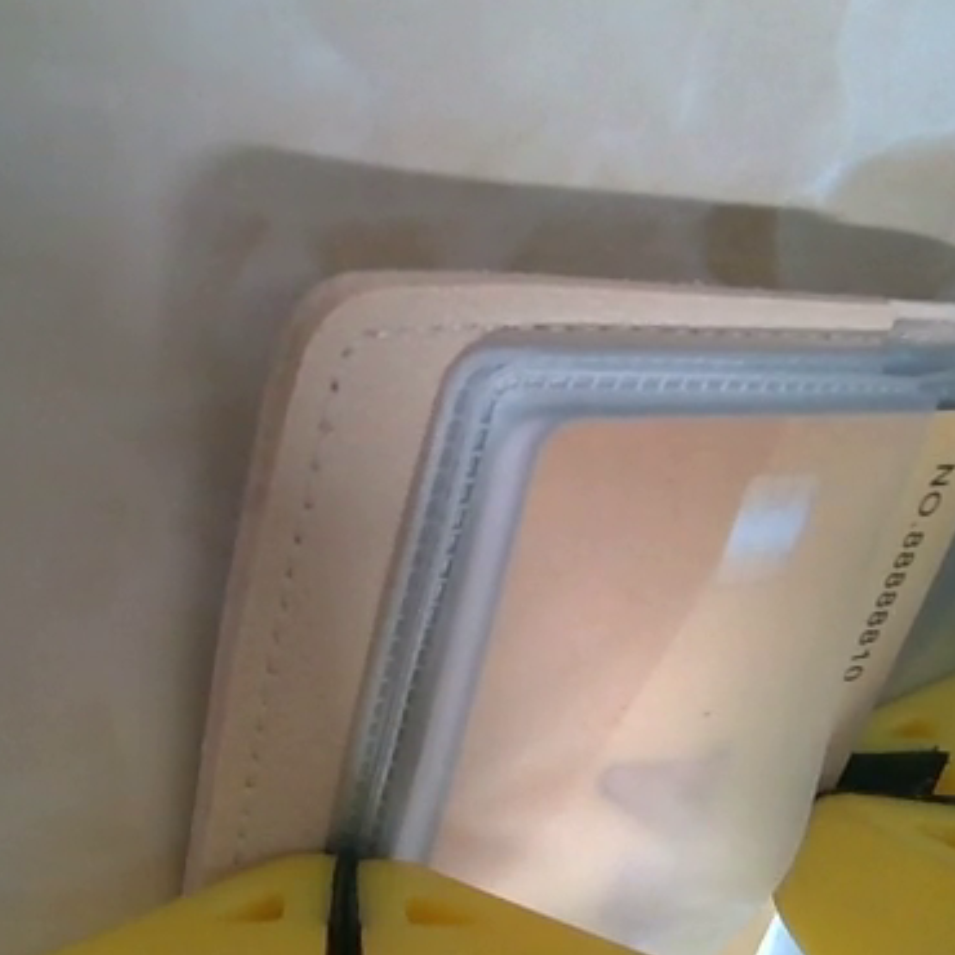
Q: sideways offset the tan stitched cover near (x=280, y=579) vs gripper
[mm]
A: 5 mm left.
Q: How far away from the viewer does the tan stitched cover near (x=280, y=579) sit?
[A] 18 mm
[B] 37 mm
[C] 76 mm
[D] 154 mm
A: [C] 76 mm
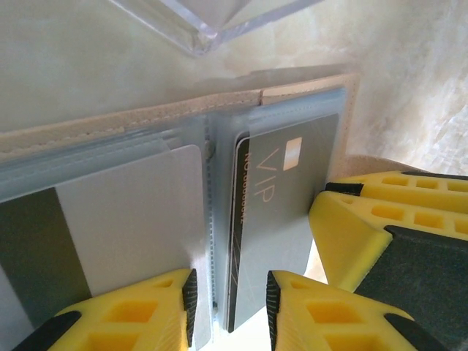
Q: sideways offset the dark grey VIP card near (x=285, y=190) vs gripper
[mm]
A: 20 mm right.
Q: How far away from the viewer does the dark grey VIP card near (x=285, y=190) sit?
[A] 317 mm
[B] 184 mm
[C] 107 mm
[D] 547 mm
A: [C] 107 mm
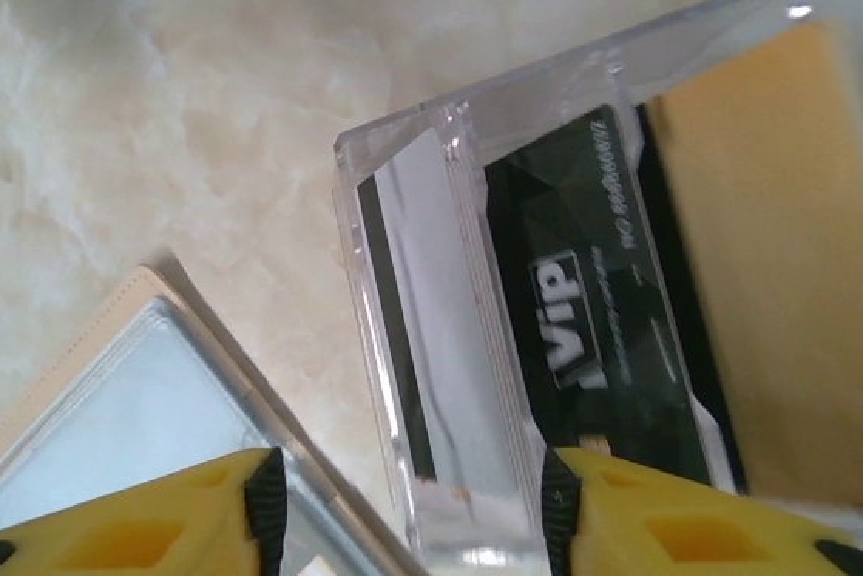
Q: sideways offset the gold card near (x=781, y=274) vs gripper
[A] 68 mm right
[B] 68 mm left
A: [A] 68 mm right
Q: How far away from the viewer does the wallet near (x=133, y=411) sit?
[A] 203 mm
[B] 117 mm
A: [A] 203 mm
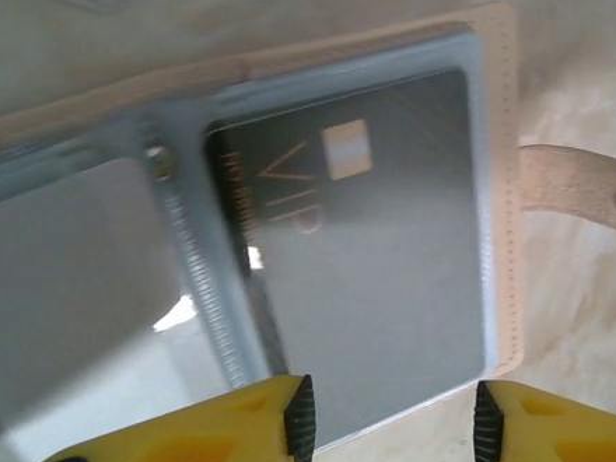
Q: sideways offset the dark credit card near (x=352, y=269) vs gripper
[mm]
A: 9 mm left.
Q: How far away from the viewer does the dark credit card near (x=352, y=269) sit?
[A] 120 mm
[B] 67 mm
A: [A] 120 mm
